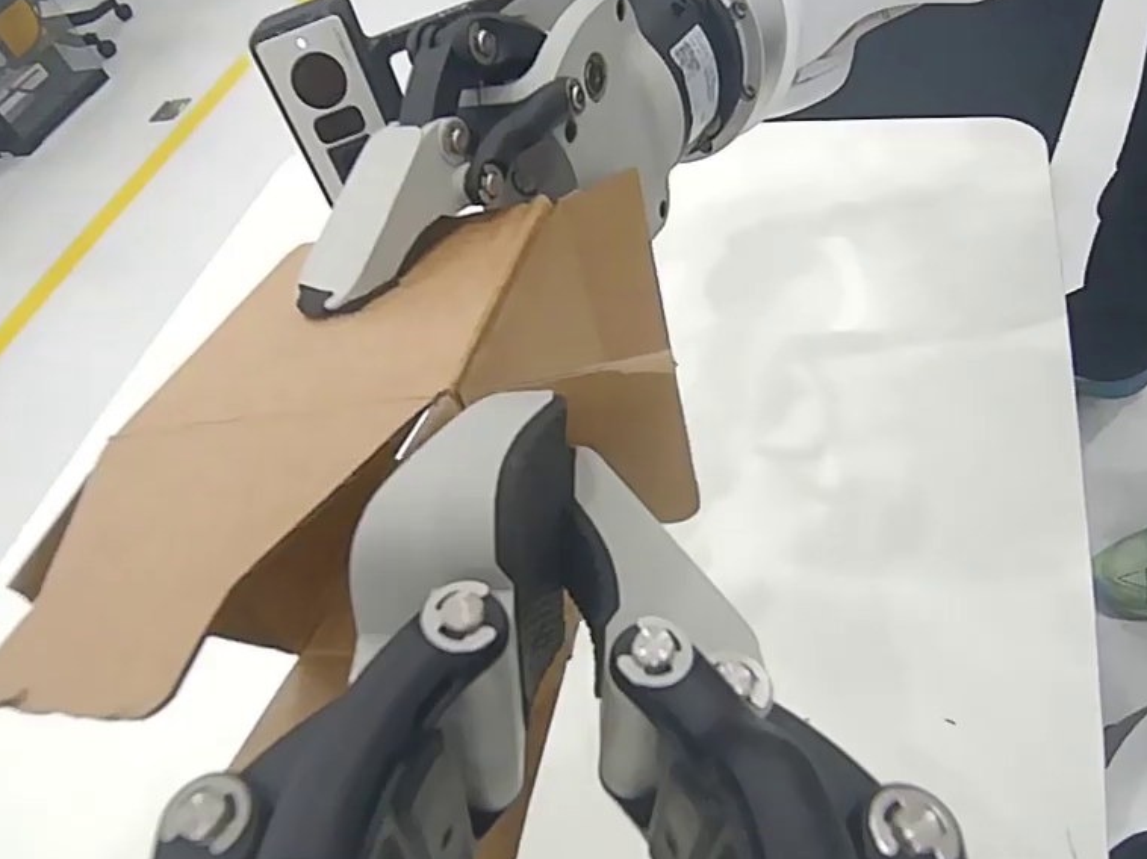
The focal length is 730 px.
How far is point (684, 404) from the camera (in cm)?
39.7
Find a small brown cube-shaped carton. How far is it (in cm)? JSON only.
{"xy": [220, 510], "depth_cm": 11.5}
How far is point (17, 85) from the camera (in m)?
2.295
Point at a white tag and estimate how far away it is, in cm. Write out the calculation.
Position in the image: (690, 55)
Opposite edges: (688, 32), (706, 125)
Size in pixels = sqrt((706 - 688)^2 + (125 - 32)^2) = 95 px
Physical size ≈ 2.7 cm
Distance = focal length * physical size / size in pixels = 730 * 2.7 / 95 = 20.7 cm
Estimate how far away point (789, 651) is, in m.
0.311
